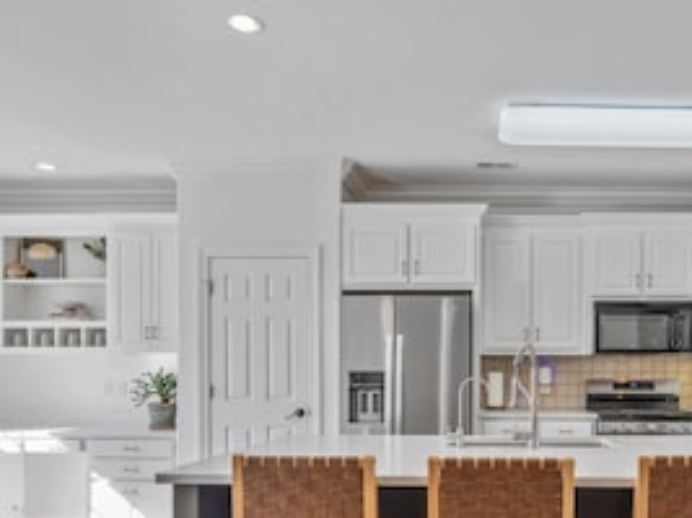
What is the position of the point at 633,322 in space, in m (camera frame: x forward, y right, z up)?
(5.26, 2.11, -0.46)

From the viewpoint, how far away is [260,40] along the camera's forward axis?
3554 millimetres

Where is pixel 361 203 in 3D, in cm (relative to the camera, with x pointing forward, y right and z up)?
(555, 14, 37)

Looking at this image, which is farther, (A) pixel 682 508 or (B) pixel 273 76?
(B) pixel 273 76

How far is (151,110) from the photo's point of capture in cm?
458

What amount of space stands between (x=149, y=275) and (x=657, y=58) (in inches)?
157

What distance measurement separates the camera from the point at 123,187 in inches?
255

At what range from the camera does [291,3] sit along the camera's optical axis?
3194 mm

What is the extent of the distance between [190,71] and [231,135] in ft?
3.27

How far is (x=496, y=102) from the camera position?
4.08 meters

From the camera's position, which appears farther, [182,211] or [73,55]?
[182,211]

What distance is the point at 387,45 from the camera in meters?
3.50

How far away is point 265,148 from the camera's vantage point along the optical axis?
203 inches

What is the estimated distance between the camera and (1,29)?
3624 millimetres

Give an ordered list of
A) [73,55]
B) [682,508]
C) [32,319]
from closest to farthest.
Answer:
[682,508] → [73,55] → [32,319]

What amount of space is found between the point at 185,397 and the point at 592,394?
9.74 feet

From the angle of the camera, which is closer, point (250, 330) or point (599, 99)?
point (599, 99)

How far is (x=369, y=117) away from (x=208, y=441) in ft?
7.96

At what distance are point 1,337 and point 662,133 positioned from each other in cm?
497

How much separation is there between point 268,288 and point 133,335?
4.29 ft

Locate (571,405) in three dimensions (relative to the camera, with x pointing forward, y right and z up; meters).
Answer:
(5.53, 1.74, -1.13)

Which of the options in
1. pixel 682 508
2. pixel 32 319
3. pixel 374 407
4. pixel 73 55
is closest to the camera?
pixel 682 508

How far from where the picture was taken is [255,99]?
4298 mm
